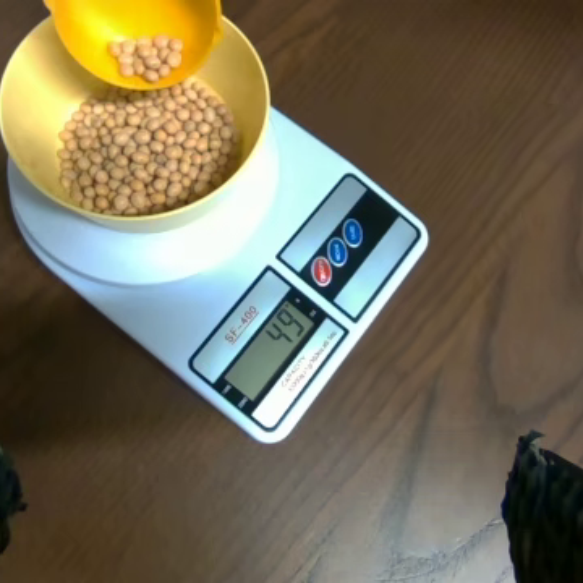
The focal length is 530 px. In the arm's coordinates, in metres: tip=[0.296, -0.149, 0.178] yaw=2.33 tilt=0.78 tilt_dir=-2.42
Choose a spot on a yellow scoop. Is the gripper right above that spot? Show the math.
Yellow scoop: pixel (138, 41)
Spot straight below the gripper: (246, 473)
Offset right in the image ≈ -0.060 m
Offset up in the image ≈ 0.201 m
Image right, in the arm's axes = (cos(yaw), sin(yaw)) = (cos(2.33), sin(2.33)) = (-0.688, 0.725)
Image up, in the arm's axes = (-sin(yaw), cos(yaw)) = (-0.725, -0.688)
Move = offset right × image right + offset up × image up = -0.060 × (-0.688, 0.725) + 0.201 × (-0.725, -0.688) = (-0.104, -0.182) m
Goal = tip + move = (0.296, -0.149) + (-0.104, -0.182) = (0.192, -0.331) m
Length of the move = √((-0.104)² + (-0.182)²) = 0.210 m
Lined up (within 0.02 m)? 0.210 ≥ 0.02, so no
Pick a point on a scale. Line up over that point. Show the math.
Scale: pixel (230, 284)
Spot straight below the gripper: (246, 473)
Offset right in the image ≈ -0.011 m
Offset up in the image ≈ 0.093 m
Image right, in the arm's axes = (cos(yaw), sin(yaw)) = (cos(2.33), sin(2.33)) = (-0.688, 0.725)
Image up, in the arm's axes = (-sin(yaw), cos(yaw)) = (-0.725, -0.688)
Move = offset right × image right + offset up × image up = -0.011 × (-0.688, 0.725) + 0.093 × (-0.725, -0.688) = (-0.060, -0.072) m
Goal = tip + move = (0.296, -0.149) + (-0.060, -0.072) = (0.236, -0.221) m
Length of the move = √((-0.060)² + (-0.072)²) = 0.094 m
Lined up before moving (within 0.02 m)? 0.094 ≥ 0.02, so no
